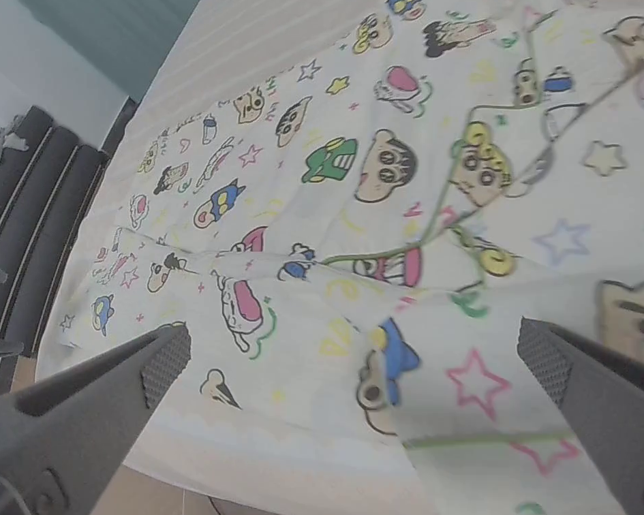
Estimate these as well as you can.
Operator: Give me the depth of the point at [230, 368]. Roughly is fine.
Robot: About 22cm.
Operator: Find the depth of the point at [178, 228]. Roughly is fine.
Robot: About 33cm from the camera.
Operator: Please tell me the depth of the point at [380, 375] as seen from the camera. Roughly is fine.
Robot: The point at [380, 375] sits about 17cm away.
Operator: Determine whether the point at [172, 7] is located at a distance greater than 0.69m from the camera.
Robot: Yes
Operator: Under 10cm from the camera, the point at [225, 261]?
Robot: No
